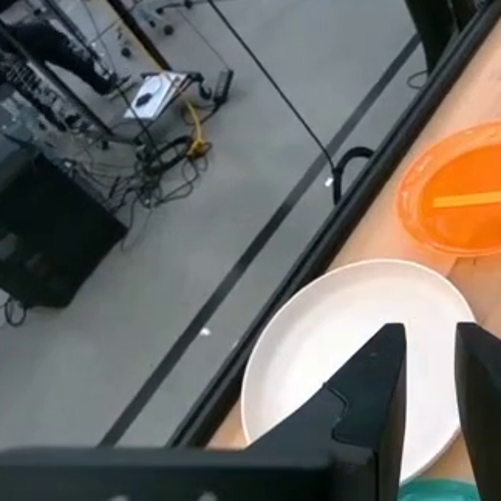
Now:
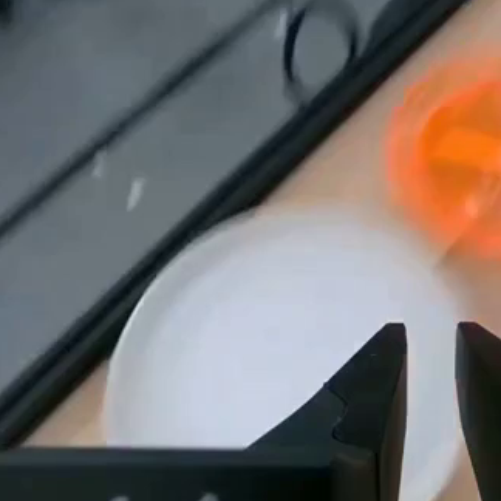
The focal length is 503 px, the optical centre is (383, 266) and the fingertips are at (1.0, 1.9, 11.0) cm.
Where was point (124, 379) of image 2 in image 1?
[252, 398]
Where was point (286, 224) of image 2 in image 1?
[339, 279]
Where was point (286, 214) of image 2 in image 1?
[339, 271]
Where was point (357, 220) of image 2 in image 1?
[386, 262]
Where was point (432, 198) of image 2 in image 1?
[434, 236]
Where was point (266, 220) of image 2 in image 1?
[325, 280]
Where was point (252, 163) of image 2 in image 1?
[308, 251]
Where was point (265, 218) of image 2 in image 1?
[324, 279]
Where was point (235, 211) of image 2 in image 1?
[303, 285]
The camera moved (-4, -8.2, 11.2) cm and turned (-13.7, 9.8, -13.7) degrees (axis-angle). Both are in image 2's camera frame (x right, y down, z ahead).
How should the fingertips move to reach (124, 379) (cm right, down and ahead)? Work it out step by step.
Match in image 1: (252, 398)
Lens distortion: small
Corrected for the turn = (252, 398) rotated by (13.7, -9.8, 13.7) degrees = (145, 234)
Shift in y = 234 - 379 = -145 px
Pixels from centre = 234 - 266 = -32 px
Depth = (focal length * move down - pixels from centre * move ahead) / shift = (503 * (-8.2) - (-32) * 11.2) / (-145) = (-4124.6 - (-358.4)) / (-145) = -3766.2 / (-145) = 26.0 cm
Right of the camera: about -13.6 cm
Down from the camera: about 5.9 cm
From the fingertips = (right, down, depth) - fingertips = (-13.6, 5.9, 26.0) - (1.0, 1.9, 11.0) = (-14.6, 4.0, 15.0) cm
Between the fingers? no
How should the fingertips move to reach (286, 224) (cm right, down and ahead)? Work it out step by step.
Match in image 1: (339, 279)
Lens distortion: small
Corrected for the turn = (339, 279) rotated by (13.7, -9.8, 13.7) degrees = (261, 134)
Shift in y = 134 - 224 = -90 px
Pixels from centre = 134 - 266 = -132 px
Depth = (focal length * move down - pixels from centre * move ahead) / shift = (503 * (-8.2) - (-132) * 11.2) / (-90) = (-4124.6 - (-1478.4)) / (-90) = -2646.2 / (-90) = 29.4 cm
Right of the camera = (x - centre x) * depth / focal length = (286 - 383) * 29.4 / 503 = -5.7 cm
Down from the camera = (y - centre y) * depth / focal length = (224 - 266) * 29.4 / 503 = -2.5 cm
From the fingertips = (right, down, depth) - fingertips = (-5.7, -2.5, 29.4) - (1.0, 1.9, 11.0) = (-6.7, -4.4, 18.4) cm
Between the fingers? no
